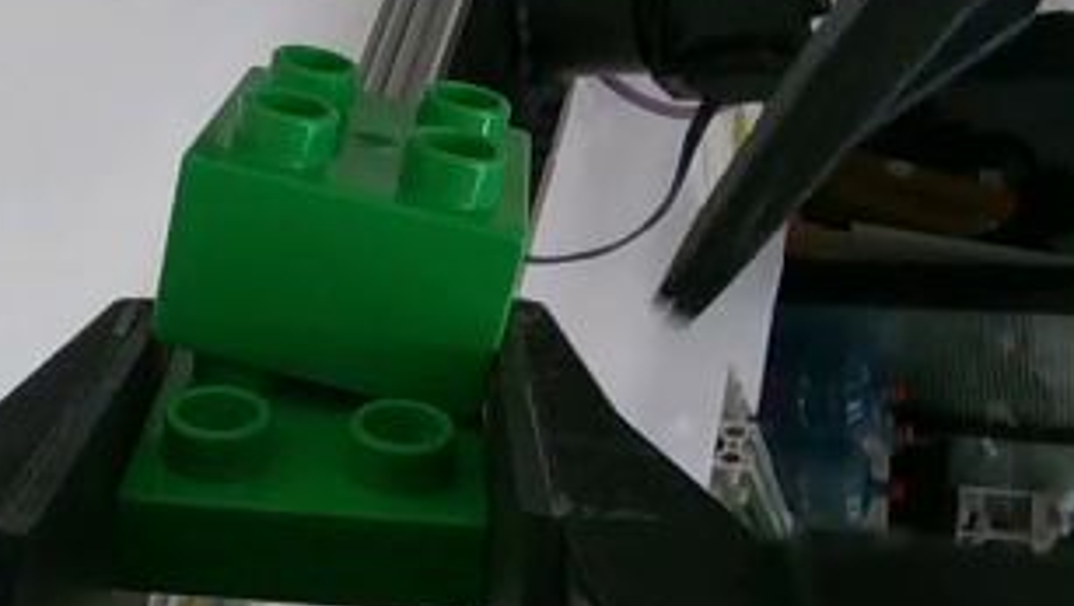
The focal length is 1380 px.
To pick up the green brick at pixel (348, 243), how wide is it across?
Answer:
about 1.2 in
